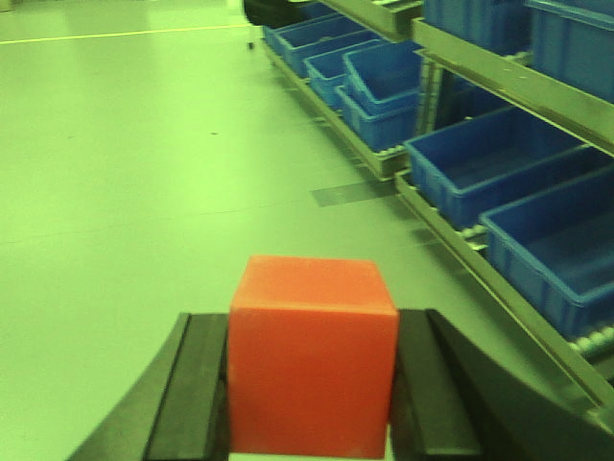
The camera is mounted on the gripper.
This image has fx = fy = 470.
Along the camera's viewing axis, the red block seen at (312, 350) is 0.10 m out.
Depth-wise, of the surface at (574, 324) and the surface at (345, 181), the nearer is the surface at (574, 324).
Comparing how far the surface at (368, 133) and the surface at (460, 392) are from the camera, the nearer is the surface at (460, 392).
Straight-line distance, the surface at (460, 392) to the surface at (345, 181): 2.03 m.
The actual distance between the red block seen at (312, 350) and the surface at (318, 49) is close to 2.49 m.
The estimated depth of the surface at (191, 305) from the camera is 1.57 m.
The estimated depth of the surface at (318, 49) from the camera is 2.43 m.
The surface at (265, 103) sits 2.78 m from the camera.
